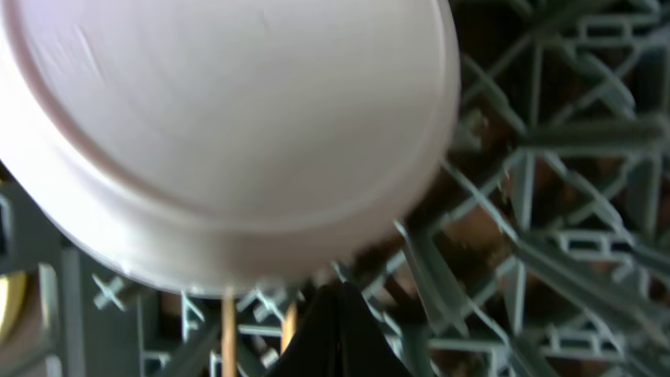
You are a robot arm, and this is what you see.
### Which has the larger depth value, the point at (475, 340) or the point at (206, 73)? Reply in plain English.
It's the point at (475, 340).

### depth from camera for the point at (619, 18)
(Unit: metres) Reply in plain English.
0.156 m, roughly.

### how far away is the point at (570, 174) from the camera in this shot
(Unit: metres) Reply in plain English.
It's about 0.169 m away.

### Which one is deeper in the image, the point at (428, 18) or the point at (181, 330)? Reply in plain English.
the point at (181, 330)

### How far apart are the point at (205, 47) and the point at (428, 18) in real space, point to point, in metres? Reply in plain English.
Close to 0.060 m.

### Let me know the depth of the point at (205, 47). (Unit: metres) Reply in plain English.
Roughly 0.086 m from the viewpoint.

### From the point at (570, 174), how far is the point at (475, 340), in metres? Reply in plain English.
I get 0.094 m.

